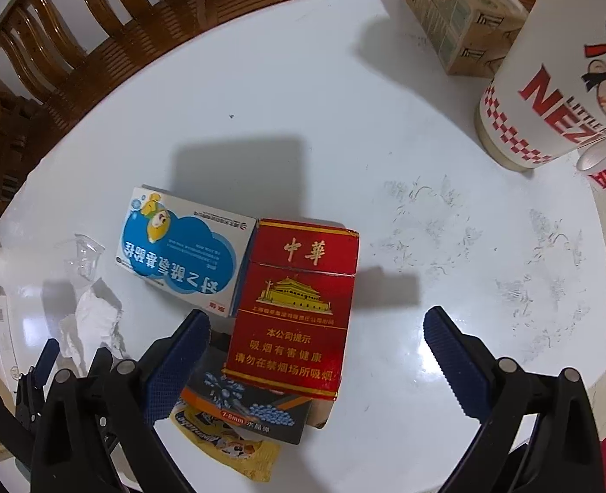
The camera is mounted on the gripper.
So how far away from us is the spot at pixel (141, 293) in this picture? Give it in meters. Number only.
0.182
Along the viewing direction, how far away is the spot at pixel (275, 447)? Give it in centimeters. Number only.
13.4
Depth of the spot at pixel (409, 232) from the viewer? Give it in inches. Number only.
6.1
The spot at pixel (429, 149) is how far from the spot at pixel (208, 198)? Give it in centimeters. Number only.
15.5
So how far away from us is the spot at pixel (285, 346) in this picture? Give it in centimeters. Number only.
12.0
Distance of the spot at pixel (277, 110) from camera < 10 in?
Yes.
